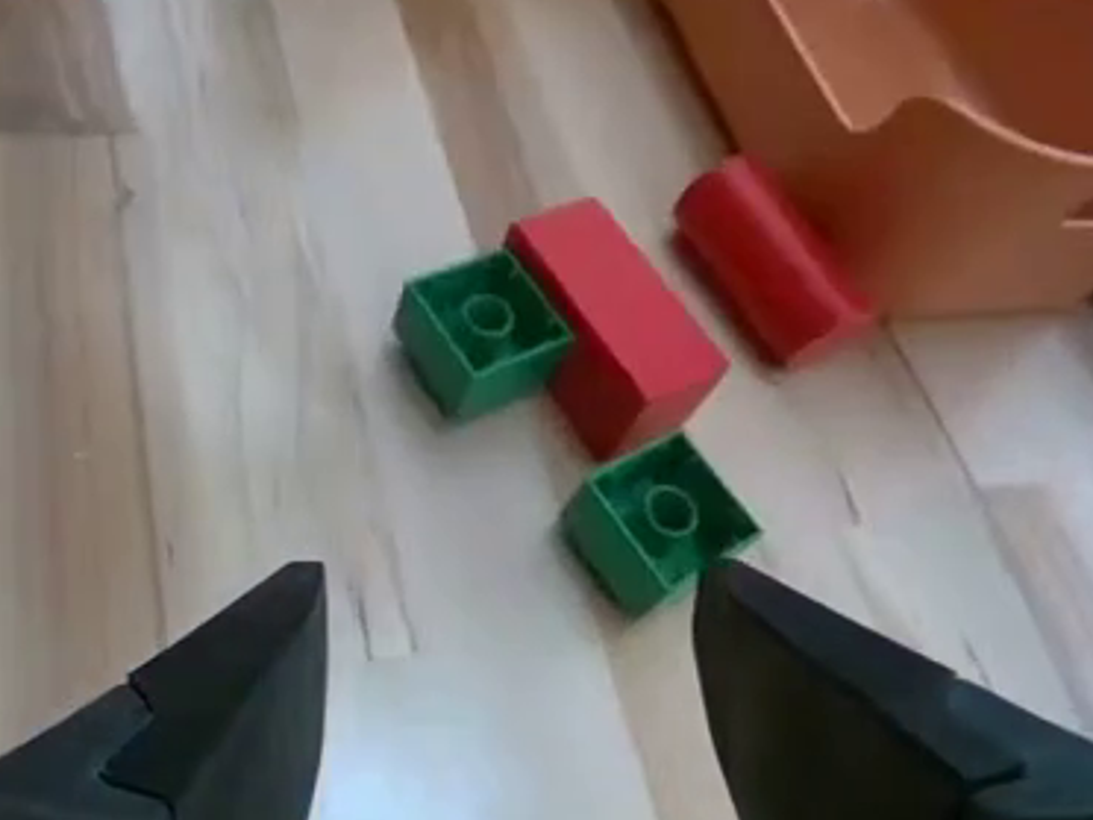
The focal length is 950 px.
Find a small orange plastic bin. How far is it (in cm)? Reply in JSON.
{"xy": [1012, 95], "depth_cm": 35.4}
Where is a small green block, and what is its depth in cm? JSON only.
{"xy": [483, 333], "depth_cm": 23.6}
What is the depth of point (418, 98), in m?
0.308
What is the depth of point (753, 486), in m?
0.257
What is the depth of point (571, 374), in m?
0.246
